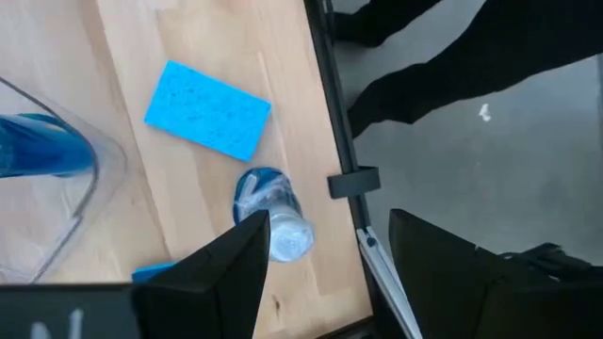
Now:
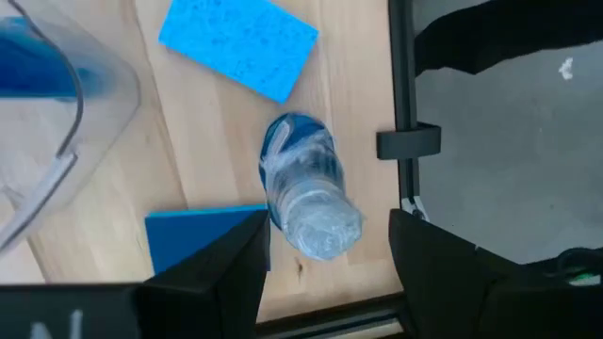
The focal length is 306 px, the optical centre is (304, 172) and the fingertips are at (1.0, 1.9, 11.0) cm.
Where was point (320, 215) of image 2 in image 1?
[284, 228]
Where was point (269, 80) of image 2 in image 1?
[236, 144]
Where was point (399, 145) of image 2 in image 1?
[347, 184]
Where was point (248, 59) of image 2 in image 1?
[217, 130]
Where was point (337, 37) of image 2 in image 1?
[287, 107]
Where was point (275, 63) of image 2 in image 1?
[239, 131]
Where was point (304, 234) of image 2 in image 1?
[275, 242]
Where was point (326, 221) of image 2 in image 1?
[289, 231]
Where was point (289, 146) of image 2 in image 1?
[258, 189]
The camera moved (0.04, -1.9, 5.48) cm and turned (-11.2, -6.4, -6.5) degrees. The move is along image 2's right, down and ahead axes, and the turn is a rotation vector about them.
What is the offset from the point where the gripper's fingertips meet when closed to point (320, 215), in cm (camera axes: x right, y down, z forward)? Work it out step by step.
Match in image 1: (284, 228)
Lens distortion: small
Without the rotation = (284, 228) rotated by (11.2, 6.4, 6.5) degrees = (316, 167)
Parallax in y = 167 - 215 = -48 px
Pixels from centre = 167 - 172 = -5 px
Depth = (focal length * move down - pixels from centre * move ahead) / parallax = (306 * (-1.9) - (-5) * 5.48) / (-48) = (-581.4 - (-27.4)) / (-48) = -554 / (-48) = 11.5 cm
Right of the camera = (x - centre x) * depth / focal length = (320 - 304) * 11.5 / 306 = 0.6 cm
Down from the camera = (y - centre y) * depth / focal length = (215 - 172) * 11.5 / 306 = 1.6 cm
Offset = (right, down, depth) - fingertips = (0.6, 1.6, 11.5) - (1.0, 1.9, 11.0) = (-0.4, -0.3, 0.5) cm
Between the fingers? maybe
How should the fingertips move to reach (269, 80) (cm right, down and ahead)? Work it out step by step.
Match in image 1: (236, 144)
Lens distortion: small
Without the rotation = (236, 144) rotated by (11.2, 6.4, 6.5) degrees = (276, 77)
Parallax in x = 276 - 269 = 7 px, too small to triangulate
Estimated depth: about 24.1 cm
Right of the camera = (x - centre x) * depth / focal length = (269 - 304) * 24.1 / 306 = -2.8 cm
Down from the camera = (y - centre y) * depth / focal length = (80 - 172) * 24.1 / 306 = -7.2 cm
Offset = (right, down, depth) - fingertips = (-2.8, -7.2, 24.1) - (1.0, 1.9, 11.0) = (-3.8, -9.1, 13.1) cm
Between the fingers? no
